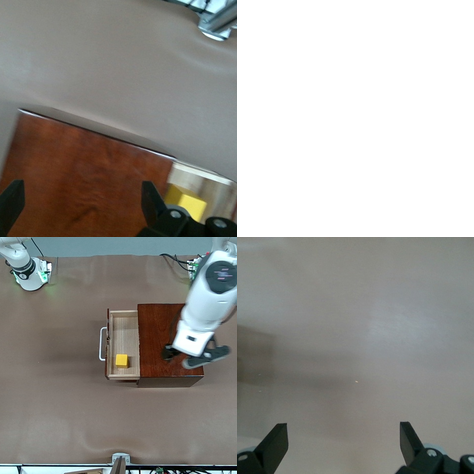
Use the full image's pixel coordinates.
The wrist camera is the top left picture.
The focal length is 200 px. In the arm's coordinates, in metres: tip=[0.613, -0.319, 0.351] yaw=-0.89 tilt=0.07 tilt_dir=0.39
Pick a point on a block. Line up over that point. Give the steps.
Block: at (184, 202)
Where the gripper would land: (87, 153)
Gap right in the picture ≈ 0.175 m
Gap up in the picture ≈ -0.103 m
Picture right, in the arm's axes = (cos(yaw), sin(yaw)) = (cos(-0.89), sin(-0.89)) = (0.629, -0.777)
Picture up, in the arm's axes = (-sin(yaw), cos(yaw)) = (0.777, 0.629)
Move = gap right × picture right + gap up × picture up = 0.175 × (0.629, -0.777) + (-0.103) × (0.777, 0.629) = (0.030, -0.201) m
Goal = tip + move = (0.613, -0.319) + (0.030, -0.201) = (0.643, -0.520) m
Distance to move = √(0.030² + (-0.201)²) = 0.203 m
Lined up already (within 0.02 m)? 0.203 ≥ 0.02, so no
